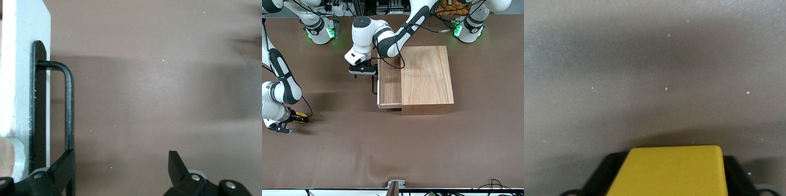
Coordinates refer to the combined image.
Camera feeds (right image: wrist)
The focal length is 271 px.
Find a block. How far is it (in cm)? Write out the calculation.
Position in the image: (666, 193)
Edges: (608, 190), (727, 190)
Span in pixels = 727 − 608 = 119 px
Physical span ≈ 5.1 cm
Depth = focal length × physical span / span in pixels = 271 × 5.1 / 119 = 11.6 cm
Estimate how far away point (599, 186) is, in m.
0.125
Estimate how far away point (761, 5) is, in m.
0.134
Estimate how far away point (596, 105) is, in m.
0.148
